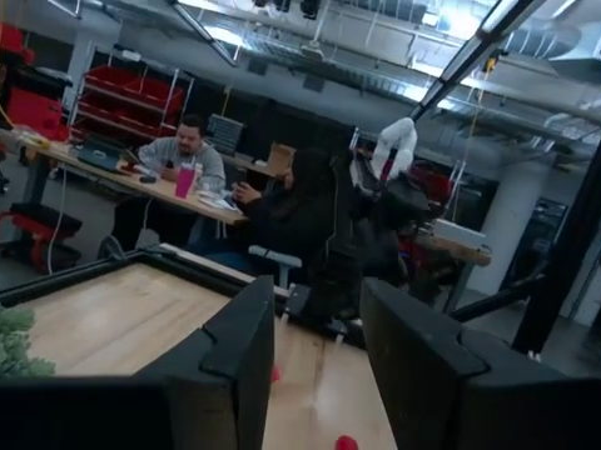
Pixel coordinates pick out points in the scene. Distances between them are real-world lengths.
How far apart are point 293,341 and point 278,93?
4696mm

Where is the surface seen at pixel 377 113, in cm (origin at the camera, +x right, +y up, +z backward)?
(94.3, 138.3, -506.2)

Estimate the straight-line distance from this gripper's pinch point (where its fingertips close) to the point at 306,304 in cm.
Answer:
71.2

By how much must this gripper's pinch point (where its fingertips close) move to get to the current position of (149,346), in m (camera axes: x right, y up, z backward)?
(-0.202, -0.139, -0.407)

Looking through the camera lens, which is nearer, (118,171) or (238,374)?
(238,374)

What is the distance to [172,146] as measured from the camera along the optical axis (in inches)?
113.88

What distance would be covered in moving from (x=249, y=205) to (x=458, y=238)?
1.414 m

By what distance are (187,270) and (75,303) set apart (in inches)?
11.15

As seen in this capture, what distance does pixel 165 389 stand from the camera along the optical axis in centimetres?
3.5

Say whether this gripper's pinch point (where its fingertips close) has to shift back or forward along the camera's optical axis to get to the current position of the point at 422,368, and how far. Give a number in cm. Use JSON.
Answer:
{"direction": "back", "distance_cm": 3.9}

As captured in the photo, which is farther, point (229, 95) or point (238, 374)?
point (229, 95)

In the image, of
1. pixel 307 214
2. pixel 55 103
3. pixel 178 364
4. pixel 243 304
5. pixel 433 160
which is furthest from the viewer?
pixel 433 160

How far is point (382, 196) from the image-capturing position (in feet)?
2.012

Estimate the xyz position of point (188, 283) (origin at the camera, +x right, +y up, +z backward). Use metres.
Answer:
(-0.227, -0.117, -0.806)

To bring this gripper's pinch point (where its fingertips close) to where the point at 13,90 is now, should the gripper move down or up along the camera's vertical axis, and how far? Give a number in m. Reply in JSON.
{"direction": "up", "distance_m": 0.977}

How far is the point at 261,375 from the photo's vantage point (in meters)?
0.083

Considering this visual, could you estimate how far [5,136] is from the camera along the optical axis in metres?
2.595

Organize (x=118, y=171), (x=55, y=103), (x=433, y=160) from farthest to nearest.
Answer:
(x=433, y=160) → (x=55, y=103) → (x=118, y=171)

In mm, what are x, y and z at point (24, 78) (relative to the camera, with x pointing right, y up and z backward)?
(-1979, 1055, -2790)

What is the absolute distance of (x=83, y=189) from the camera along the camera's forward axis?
4230 millimetres

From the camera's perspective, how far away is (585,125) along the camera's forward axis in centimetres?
457.5

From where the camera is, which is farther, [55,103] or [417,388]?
[55,103]

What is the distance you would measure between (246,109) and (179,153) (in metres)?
2.318

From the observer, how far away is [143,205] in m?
2.668

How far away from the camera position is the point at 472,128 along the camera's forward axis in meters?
5.139

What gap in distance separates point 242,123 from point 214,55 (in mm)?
927

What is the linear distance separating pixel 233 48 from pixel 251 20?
613 mm
